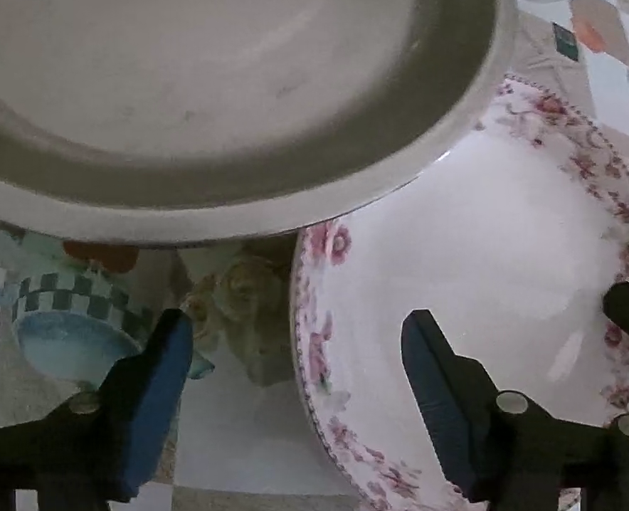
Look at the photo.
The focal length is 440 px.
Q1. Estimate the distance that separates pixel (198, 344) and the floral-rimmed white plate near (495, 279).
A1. 12 centimeters

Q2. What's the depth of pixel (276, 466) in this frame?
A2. That's 14 centimeters.

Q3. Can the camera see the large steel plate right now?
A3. Yes

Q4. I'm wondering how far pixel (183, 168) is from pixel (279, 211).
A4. roughly 4 centimeters

